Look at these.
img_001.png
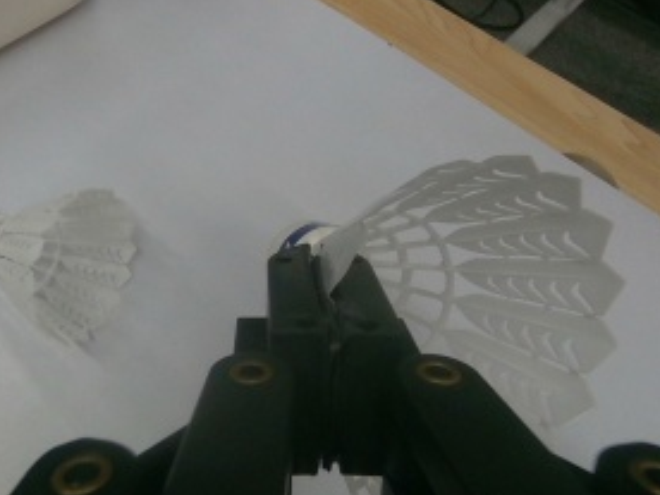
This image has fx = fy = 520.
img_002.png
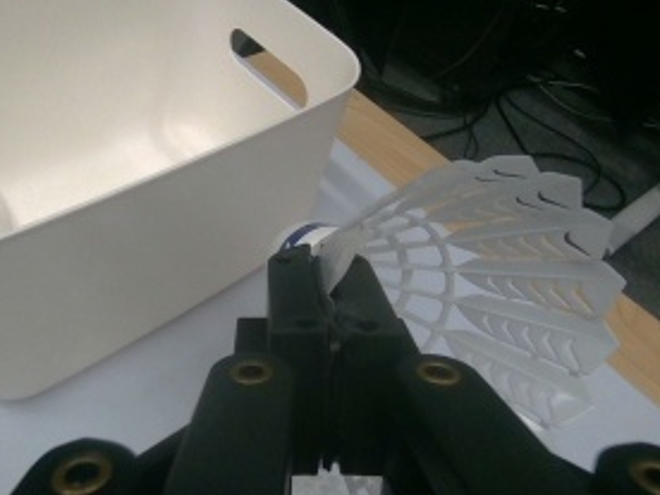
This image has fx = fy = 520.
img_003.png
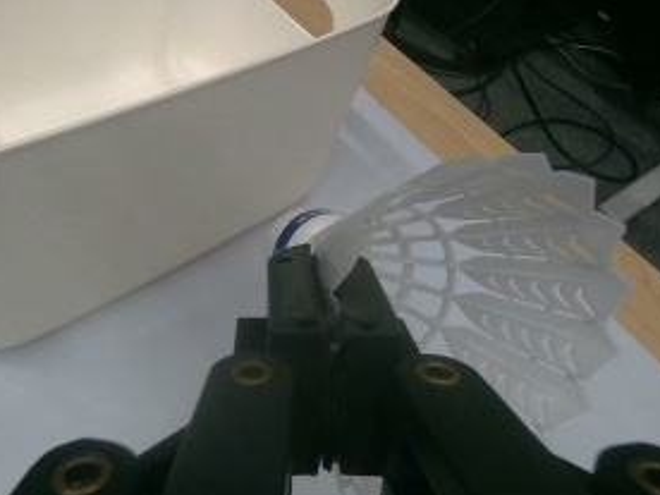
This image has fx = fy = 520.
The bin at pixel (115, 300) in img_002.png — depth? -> 25.2 cm
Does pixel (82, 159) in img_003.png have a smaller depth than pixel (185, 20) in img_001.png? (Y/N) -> Y
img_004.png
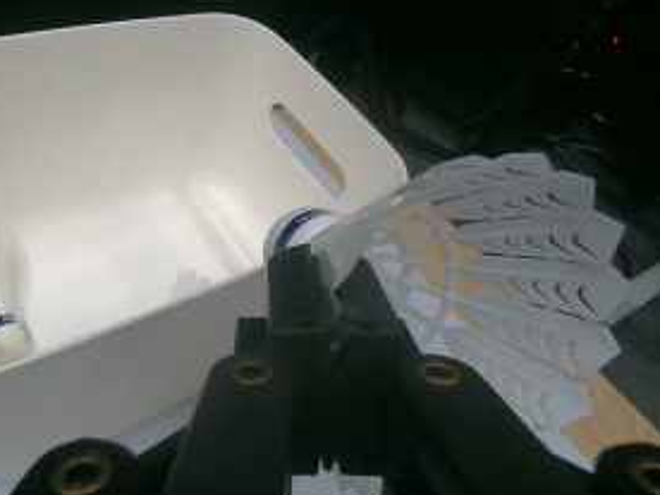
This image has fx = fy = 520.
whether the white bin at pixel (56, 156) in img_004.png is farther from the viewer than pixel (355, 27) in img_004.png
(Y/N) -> N
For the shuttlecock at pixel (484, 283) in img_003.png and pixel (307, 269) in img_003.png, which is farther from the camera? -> the shuttlecock at pixel (484, 283) in img_003.png
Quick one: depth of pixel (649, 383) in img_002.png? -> 41.4 cm
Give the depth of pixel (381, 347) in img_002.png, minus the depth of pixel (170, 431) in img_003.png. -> -17.2 cm
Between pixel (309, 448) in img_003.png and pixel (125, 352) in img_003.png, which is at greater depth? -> pixel (125, 352) in img_003.png
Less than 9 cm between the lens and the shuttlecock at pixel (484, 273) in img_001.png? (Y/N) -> N
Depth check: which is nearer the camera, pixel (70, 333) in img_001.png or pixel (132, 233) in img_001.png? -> pixel (70, 333) in img_001.png
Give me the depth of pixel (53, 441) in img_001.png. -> 19.1 cm
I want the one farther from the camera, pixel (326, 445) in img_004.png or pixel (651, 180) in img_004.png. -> pixel (651, 180) in img_004.png
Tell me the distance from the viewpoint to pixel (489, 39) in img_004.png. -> 135.2 cm
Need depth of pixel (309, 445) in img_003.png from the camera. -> 7.9 cm
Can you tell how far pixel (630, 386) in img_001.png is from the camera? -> 26.8 cm
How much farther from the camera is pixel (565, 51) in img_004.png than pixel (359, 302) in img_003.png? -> 156.1 cm
